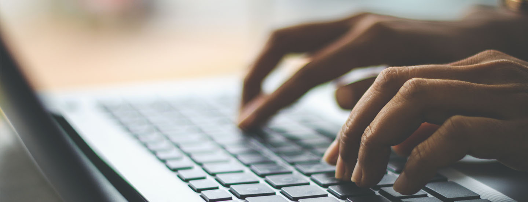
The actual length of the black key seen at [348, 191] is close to 16 millimeters.
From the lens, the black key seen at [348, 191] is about 236 millimeters away.
